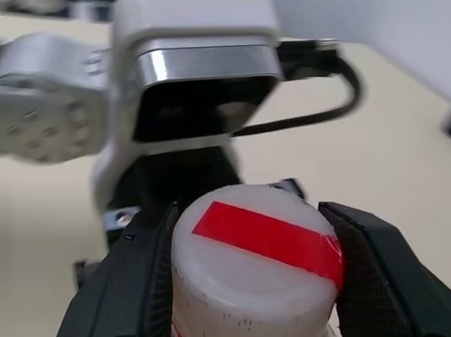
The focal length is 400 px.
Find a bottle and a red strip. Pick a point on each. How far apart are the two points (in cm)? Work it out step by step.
Bottle: pixel (257, 264), depth: about 8.3 cm
Red strip: pixel (295, 246), depth: about 8.6 cm
Offset in the image plane: about 0.9 cm
Depth offset = 8.6 - 8.3 = 0.3 cm
Distance = sqrt(offset in the image plane^2 + depth offset^2) = sqrt(0.9^2 + 0.3^2) = 0.9 cm
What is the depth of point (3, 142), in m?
0.21
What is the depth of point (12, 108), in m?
0.20
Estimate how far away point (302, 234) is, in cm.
8.8
